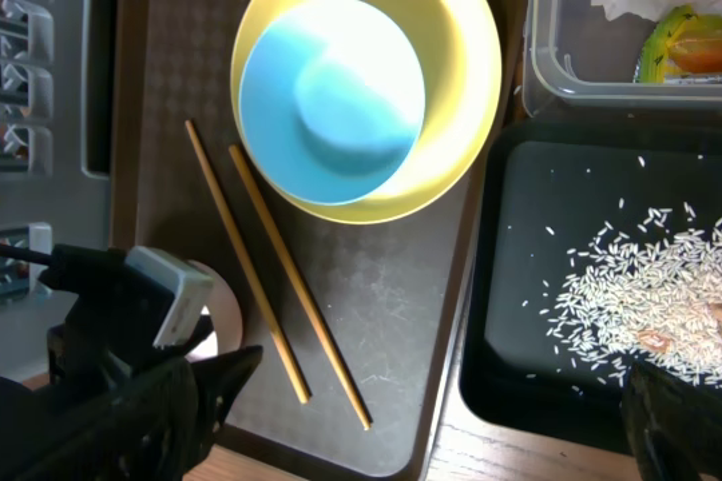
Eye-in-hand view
To get the tool pointing straight at the yellow plate seen at (448, 26), which way do I go and by how much? Answer: 27 mm right / 80 mm up.
Figure out whether the black tray seen at (519, 394) lies left or right of the hand. Answer: Right.
The black tray seen at (519, 394) — how far ahead of the fingertips along the approach axis? Answer: About 155 mm.
